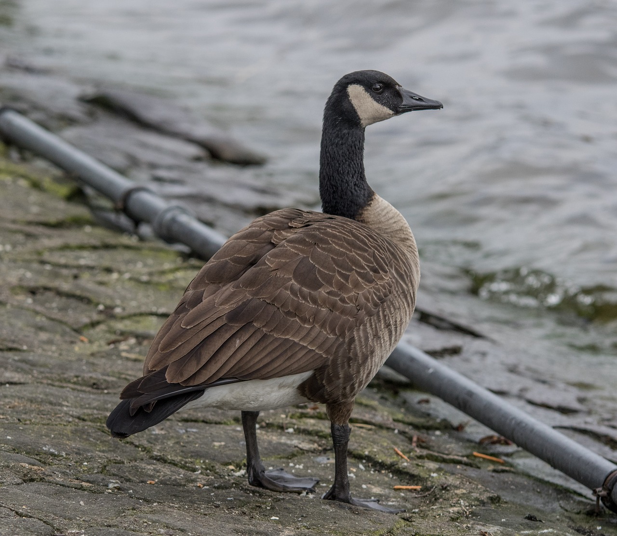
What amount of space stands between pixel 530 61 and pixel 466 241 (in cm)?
1116

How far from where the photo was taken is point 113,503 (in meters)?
5.93

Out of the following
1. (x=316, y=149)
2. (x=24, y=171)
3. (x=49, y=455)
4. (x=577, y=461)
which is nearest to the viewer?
(x=49, y=455)

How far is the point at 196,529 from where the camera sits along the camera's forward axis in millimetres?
5645

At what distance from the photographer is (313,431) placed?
8.66 metres

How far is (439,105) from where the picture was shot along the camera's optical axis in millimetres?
9000

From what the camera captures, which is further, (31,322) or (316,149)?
(316,149)

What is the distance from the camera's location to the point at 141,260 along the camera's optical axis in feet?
41.1

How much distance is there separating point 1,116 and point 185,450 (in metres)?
9.29

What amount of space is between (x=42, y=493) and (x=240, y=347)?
109cm

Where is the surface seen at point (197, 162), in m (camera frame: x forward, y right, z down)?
(20.22, -1.47, -1.40)

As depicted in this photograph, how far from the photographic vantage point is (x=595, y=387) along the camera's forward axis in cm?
1206

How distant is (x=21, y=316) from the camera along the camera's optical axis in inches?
376

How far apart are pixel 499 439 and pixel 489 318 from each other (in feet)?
18.9

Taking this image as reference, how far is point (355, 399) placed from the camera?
9.66m

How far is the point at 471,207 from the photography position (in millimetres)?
20453

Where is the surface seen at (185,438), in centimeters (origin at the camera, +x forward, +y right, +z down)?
(782, -63, 88)

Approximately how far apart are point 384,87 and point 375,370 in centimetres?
229

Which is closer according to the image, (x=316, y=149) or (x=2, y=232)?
(x=2, y=232)

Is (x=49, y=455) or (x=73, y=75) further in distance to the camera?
(x=73, y=75)

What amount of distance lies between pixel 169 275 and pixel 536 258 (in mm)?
6674

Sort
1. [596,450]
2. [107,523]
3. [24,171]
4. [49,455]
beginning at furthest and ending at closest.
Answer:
[24,171], [596,450], [49,455], [107,523]

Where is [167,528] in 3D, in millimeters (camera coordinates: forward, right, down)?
(5578, -519, 954)
